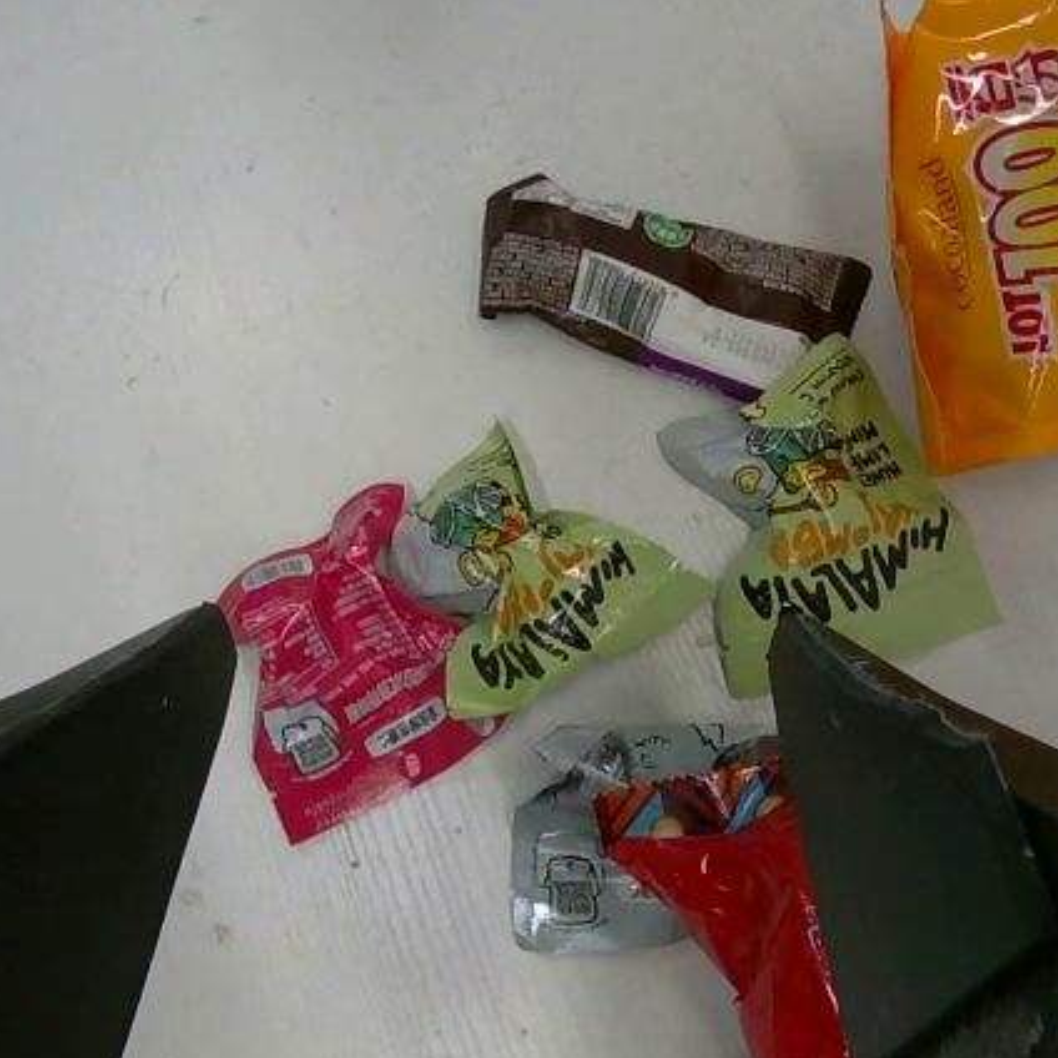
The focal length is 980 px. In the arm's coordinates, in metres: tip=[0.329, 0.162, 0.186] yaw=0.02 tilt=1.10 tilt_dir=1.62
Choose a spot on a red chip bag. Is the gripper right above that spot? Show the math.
Red chip bag: pixel (752, 941)
Going straight down, the gripper lands at: (551, 690)
Error right in the picture ≈ 0.050 m
Error up in the picture ≈ -0.061 m
Picture right, in the arm's axes = (cos(yaw), sin(yaw)) = (cos(0.02), sin(0.02)) = (1.000, 0.020)
Picture up, in the arm's axes = (-sin(yaw), cos(yaw)) = (-0.020, 1.000)
Move = error right · picture right + error up · picture up = 0.050 · (1.000, 0.020) + (-0.061) · (-0.020, 1.000) = (0.051, -0.060) m
New position = tip + move = (0.329, 0.162) + (0.051, -0.060) = (0.380, 0.102) m
Distance to move = √(0.051² + (-0.060)²) = 0.079 m
Lined up (within 0.02 m)? 0.079 ≥ 0.02, so no
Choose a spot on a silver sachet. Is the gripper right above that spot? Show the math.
Silver sachet: pixel (577, 852)
Going straight down, the gripper lands at: (551, 690)
Error right in the picture ≈ 0.007 m
Error up in the picture ≈ -0.049 m
Picture right, in the arm's axes = (cos(yaw), sin(yaw)) = (cos(0.02), sin(0.02)) = (1.000, 0.020)
Picture up, in the arm's axes = (-sin(yaw), cos(yaw)) = (-0.020, 1.000)
Move = error right · picture right + error up · picture up = 0.007 · (1.000, 0.020) + (-0.049) · (-0.020, 1.000) = (0.008, -0.049) m
New position = tip + move = (0.329, 0.162) + (0.008, -0.049) = (0.337, 0.113) m
Distance to move = √(0.008² + (-0.049)²) = 0.050 m
Lined up (within 0.02 m)? 0.050 ≥ 0.02, so no
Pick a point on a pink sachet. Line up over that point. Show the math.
Pink sachet: pixel (340, 664)
Going straight down, the gripper lands at: (551, 690)
Error right in the picture ≈ -0.068 m
Error up in the picture ≈ 0.007 m
Picture right, in the arm's axes = (cos(yaw), sin(yaw)) = (cos(0.02), sin(0.02)) = (1.000, 0.020)
Picture up, in the arm's axes = (-sin(yaw), cos(yaw)) = (-0.020, 1.000)
Move = error right · picture right + error up · picture up = -0.068 · (1.000, 0.020) + 0.007 · (-0.020, 1.000) = (-0.068, 0.006) m
New position = tip + move = (0.329, 0.162) + (-0.068, 0.006) = (0.261, 0.168) m
Distance to move = √((-0.068)² + 0.006²) = 0.068 m
Lined up to begin with (within 0.02 m)? 0.068 ≥ 0.02, so no
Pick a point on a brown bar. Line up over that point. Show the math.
Brown bar: pixel (664, 290)
Going straight down, the gripper lands at: (551, 690)
Error right in the picture ≈ 0.036 m
Error up in the picture ≈ 0.126 m
Picture right, in the arm's axes = (cos(yaw), sin(yaw)) = (cos(0.02), sin(0.02)) = (1.000, 0.020)
Picture up, in the arm's axes = (-sin(yaw), cos(yaw)) = (-0.020, 1.000)
Move = error right · picture right + error up · picture up = 0.036 · (1.000, 0.020) + 0.126 · (-0.020, 1.000) = (0.033, 0.127) m
New position = tip + move = (0.329, 0.162) + (0.033, 0.127) = (0.362, 0.289) m
Distance to move = √(0.033² + 0.127²) = 0.131 m
Lined up to begin with (within 0.02 m)? 0.131 ≥ 0.02, so no
